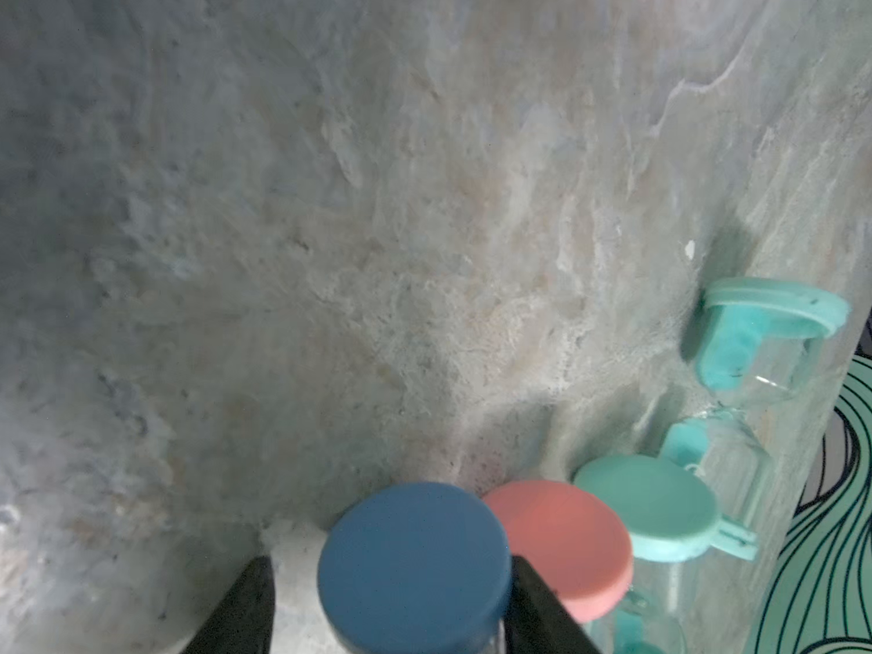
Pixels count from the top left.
> If a pointer moved straight across the picture from left to right, would it pass the blue hourglass at pixel (414, 571) before the pink hourglass at pixel (565, 537)? Return JSON.
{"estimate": "yes"}
> Which horizontal direction in the camera image points from the pink hourglass at pixel (565, 537) toward the blue hourglass at pixel (414, 571): right or left? Return JSON.
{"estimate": "left"}
